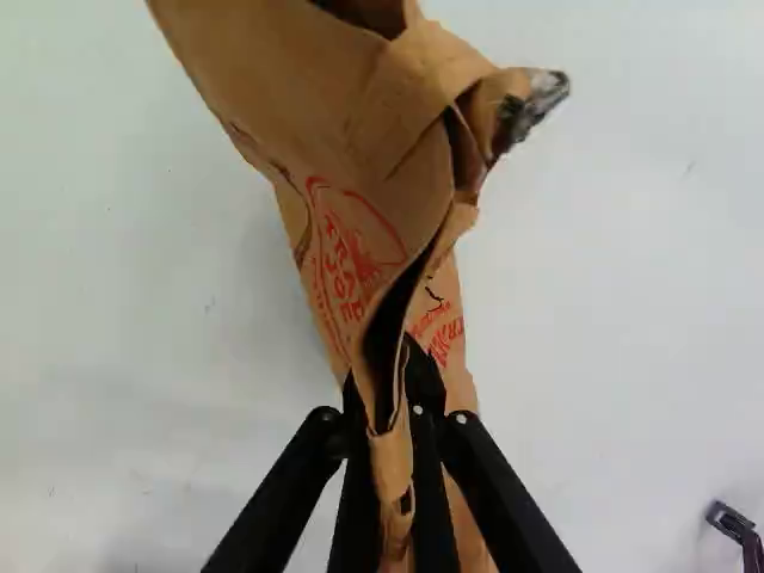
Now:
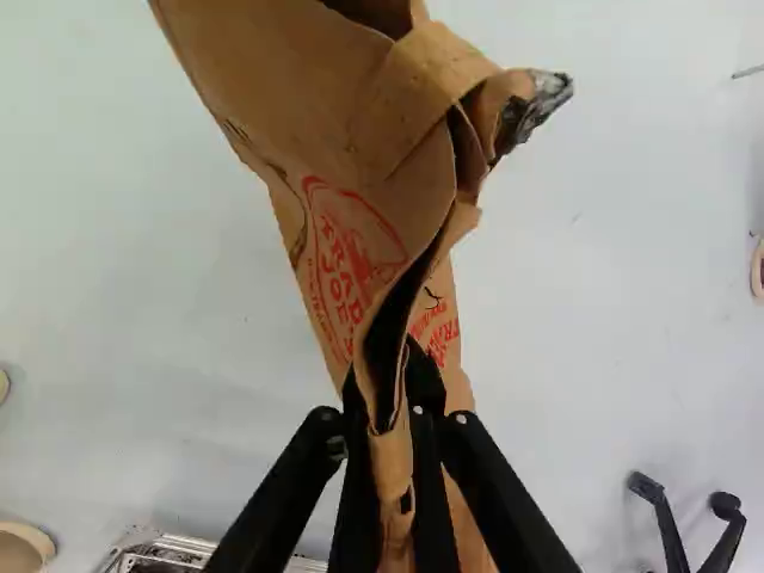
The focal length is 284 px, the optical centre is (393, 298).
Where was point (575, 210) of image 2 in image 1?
[696, 153]
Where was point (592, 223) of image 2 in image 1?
[715, 174]
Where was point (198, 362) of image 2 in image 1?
[141, 370]
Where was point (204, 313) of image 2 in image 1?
[144, 299]
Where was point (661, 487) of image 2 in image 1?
[751, 525]
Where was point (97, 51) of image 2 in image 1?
out of view
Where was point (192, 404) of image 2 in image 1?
[138, 427]
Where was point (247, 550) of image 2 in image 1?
on the gripper
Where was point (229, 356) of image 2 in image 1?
[186, 362]
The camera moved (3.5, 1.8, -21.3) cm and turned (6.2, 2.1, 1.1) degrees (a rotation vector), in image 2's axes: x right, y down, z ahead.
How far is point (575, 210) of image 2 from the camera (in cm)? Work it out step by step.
Same point in image 1: (696, 153)
Lens distortion: too large to triangulate
Depth by eye ≈ 74.5 cm
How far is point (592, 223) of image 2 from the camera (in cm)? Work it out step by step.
Same point in image 1: (715, 174)
Lens distortion: too large to triangulate
Depth by eye ≈ 75.7 cm
